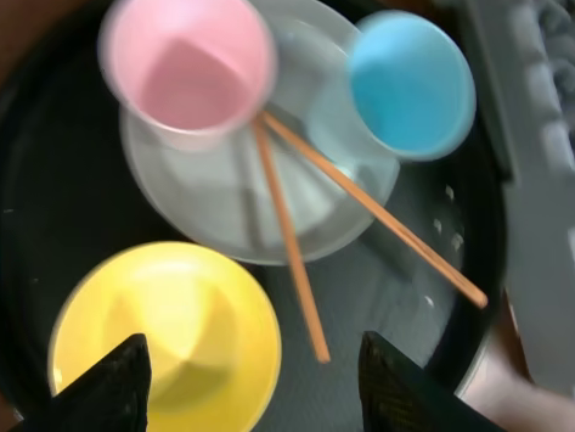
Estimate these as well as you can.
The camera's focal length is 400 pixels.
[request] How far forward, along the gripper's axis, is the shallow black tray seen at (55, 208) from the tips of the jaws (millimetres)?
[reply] about 154 mm
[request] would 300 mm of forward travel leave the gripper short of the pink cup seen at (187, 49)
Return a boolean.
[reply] false
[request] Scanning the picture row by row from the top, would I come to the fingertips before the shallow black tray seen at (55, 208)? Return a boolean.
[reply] false
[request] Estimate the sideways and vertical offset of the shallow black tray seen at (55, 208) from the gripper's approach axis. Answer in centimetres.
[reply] left by 12.7 cm, down by 3.4 cm
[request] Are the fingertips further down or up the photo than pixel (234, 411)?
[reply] up
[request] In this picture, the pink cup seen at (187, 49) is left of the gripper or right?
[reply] left
